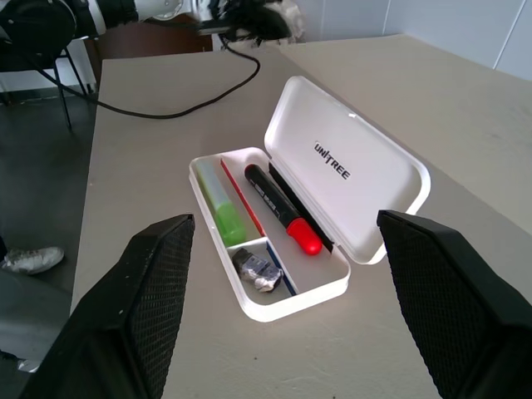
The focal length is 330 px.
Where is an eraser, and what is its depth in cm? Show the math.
Location: (257, 273)
Edge pixels: (233, 254), (277, 285)
Apparent size = √((277 - 233)² + (285 - 254)²) = 54 px
Real size ≈ 4.3 cm
Distance from the camera = focal length × real size / apparent size = 330 × 4.3 / 54 = 26.3 cm
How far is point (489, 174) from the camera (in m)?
0.379
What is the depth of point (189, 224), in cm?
10.0
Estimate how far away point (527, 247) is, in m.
0.290
